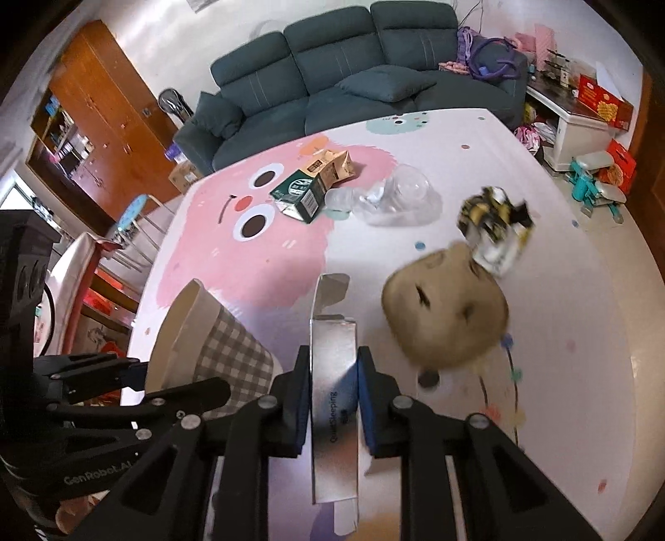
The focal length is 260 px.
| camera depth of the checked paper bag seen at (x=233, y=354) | 0.141 metres |
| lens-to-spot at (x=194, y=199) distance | 0.448 metres |
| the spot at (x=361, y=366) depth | 0.104 metres |
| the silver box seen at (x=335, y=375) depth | 0.103 metres |
